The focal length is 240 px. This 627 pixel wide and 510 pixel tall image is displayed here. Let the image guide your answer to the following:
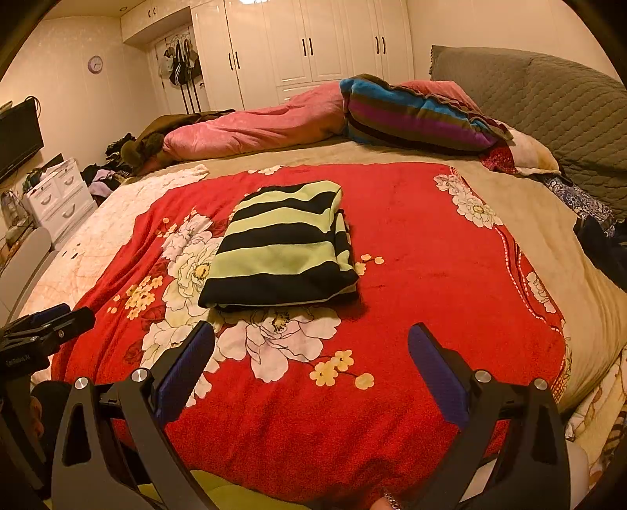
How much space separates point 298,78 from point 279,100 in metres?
0.328

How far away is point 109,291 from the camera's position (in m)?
0.347

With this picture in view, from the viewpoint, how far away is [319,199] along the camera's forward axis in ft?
1.237

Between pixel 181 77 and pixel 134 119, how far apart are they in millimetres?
838

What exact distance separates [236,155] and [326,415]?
0.957 meters

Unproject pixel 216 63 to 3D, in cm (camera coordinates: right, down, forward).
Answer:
(-104.4, -213.1, 184.1)

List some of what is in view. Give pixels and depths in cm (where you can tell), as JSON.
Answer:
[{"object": "striped blanket roll", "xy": [415, 116], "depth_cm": 61.1}, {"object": "grey quilted headboard", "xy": [549, 102]}]

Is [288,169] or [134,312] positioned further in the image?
[288,169]

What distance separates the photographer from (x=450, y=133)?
61.2 cm

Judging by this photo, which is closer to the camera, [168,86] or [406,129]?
[406,129]

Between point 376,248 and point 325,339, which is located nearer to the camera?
point 325,339

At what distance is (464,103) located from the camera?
0.647 metres

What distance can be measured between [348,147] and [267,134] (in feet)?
1.016

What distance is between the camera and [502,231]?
1.149 feet

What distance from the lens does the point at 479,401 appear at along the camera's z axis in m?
0.051

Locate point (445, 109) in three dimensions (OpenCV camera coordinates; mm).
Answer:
(438, -483, 583)

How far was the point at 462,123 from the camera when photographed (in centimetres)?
58.5

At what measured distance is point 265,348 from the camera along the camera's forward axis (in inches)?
9.98
